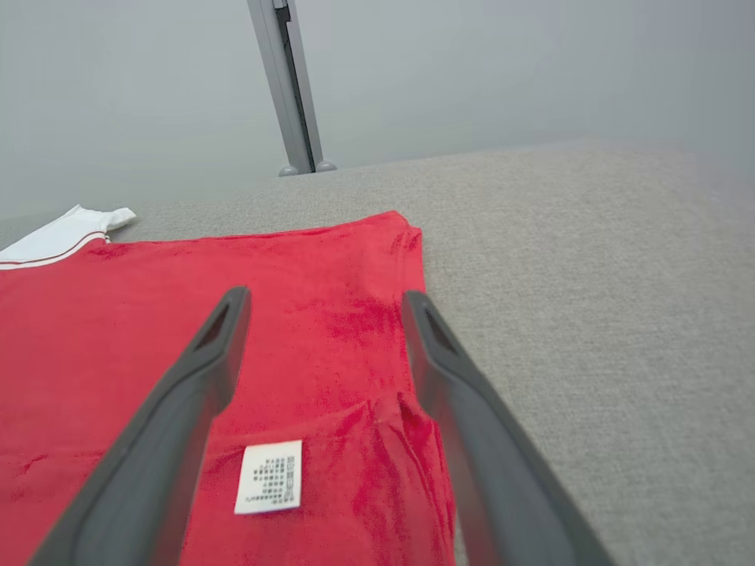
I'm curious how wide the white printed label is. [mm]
around 25 millimeters

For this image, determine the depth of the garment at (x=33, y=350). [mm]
around 256 millimeters

